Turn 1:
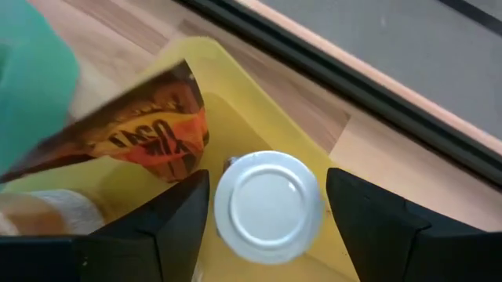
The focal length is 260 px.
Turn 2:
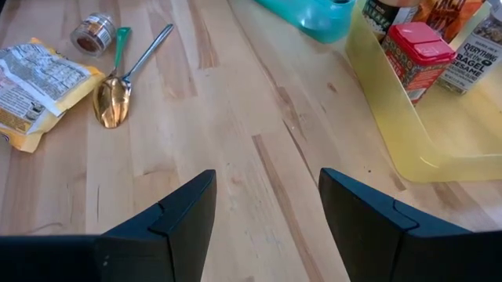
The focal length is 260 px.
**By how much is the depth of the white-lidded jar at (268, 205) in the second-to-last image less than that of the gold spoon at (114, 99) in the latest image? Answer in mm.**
201

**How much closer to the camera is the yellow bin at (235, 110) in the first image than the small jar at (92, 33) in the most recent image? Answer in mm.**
122

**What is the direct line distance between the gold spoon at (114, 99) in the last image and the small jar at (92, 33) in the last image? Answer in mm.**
114

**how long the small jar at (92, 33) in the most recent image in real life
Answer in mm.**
65

